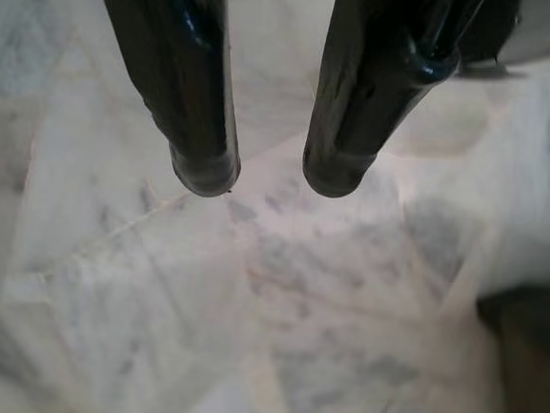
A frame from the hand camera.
Q: the depth at the spot at column 258, row 70? Round it. Spell it out.
A: twenty-four inches
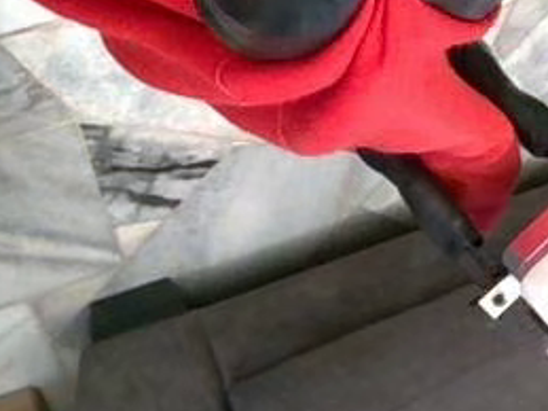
Q: the depth at the spot at column 405, row 20? Round it. Spell it out.
A: three inches
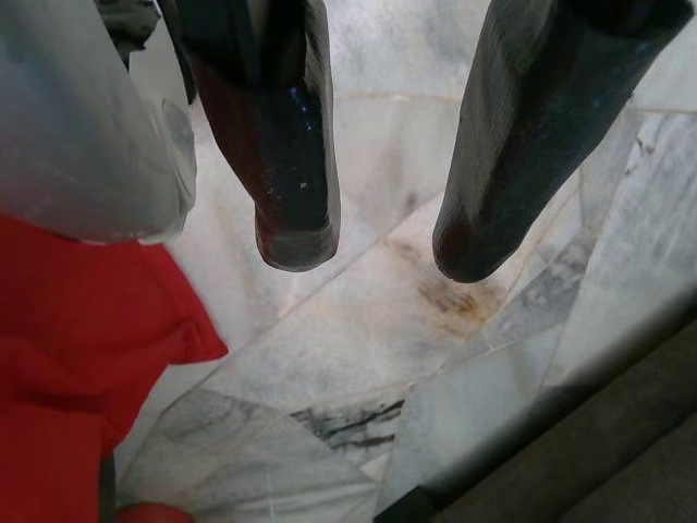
Q: the depth at the spot at column 656, row 189? Round it. Spell it out.
A: twenty-nine inches
